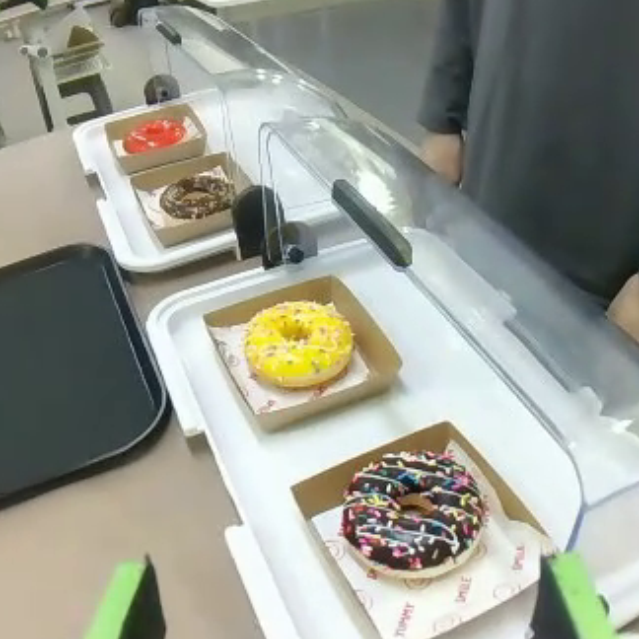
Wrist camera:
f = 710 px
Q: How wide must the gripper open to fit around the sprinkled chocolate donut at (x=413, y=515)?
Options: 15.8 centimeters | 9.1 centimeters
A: 9.1 centimeters
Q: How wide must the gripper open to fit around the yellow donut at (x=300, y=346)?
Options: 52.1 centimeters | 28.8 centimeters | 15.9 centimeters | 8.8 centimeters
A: 8.8 centimeters
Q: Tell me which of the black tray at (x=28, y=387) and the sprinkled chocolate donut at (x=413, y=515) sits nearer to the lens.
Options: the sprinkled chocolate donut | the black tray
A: the sprinkled chocolate donut
